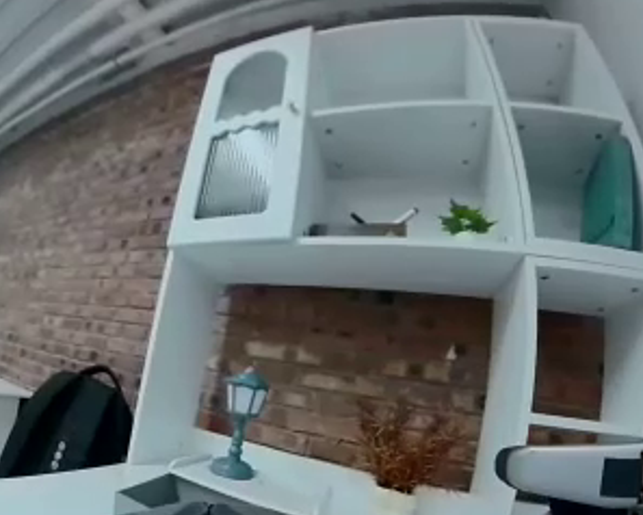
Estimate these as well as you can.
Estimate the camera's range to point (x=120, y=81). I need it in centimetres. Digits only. 168.1
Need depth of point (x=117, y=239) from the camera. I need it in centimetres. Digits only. 116.8
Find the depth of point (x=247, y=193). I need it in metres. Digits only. 0.701
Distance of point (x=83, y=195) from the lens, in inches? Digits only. 52.8
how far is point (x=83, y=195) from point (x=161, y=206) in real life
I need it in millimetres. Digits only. 561
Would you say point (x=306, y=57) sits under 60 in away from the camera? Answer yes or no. yes
